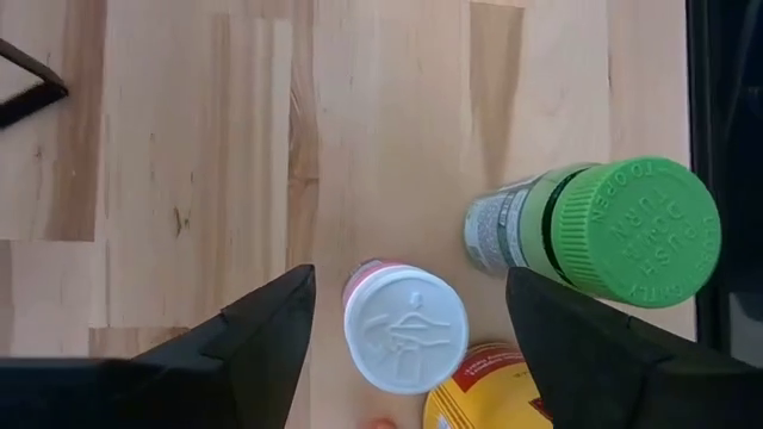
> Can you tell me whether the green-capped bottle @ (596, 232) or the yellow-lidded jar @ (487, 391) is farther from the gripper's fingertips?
the yellow-lidded jar
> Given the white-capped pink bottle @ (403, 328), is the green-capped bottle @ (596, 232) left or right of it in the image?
right
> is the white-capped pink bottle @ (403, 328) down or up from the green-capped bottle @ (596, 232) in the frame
down
